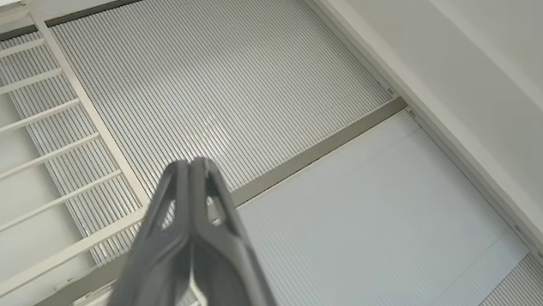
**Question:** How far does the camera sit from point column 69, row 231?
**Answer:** It's about 1.28 meters away.

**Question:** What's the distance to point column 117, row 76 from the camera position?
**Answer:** I'd estimate 1.53 meters.

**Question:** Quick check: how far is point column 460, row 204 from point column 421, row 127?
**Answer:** Roughly 0.33 meters in a straight line.

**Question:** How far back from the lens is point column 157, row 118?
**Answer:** Estimated at 1.53 meters.

